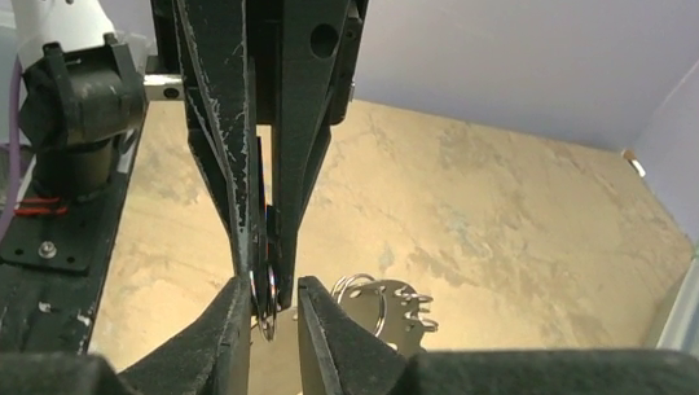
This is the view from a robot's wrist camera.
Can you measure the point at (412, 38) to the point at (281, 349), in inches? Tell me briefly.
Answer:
The distance from the point at (412, 38) to the point at (281, 349) is 18.6 in.
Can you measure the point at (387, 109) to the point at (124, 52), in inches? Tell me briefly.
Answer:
The distance from the point at (387, 109) to the point at (124, 52) is 17.2 in.
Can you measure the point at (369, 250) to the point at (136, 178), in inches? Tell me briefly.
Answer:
The distance from the point at (369, 250) to the point at (136, 178) is 9.6 in.
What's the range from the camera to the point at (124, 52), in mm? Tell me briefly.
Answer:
From the viewpoint of this photo, the point at (124, 52) is 416 mm away.
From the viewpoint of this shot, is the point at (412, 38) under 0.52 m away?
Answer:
no
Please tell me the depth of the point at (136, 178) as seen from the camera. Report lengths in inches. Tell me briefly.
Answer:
The point at (136, 178) has a depth from the camera of 21.1 in.
